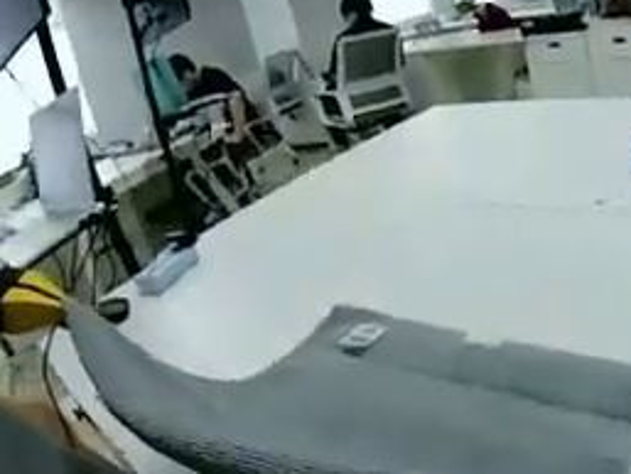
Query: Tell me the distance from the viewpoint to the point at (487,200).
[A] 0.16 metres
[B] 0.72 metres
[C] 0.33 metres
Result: B
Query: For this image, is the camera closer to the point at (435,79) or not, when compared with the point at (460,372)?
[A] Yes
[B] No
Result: B
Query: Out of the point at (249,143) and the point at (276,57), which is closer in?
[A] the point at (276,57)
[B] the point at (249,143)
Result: B
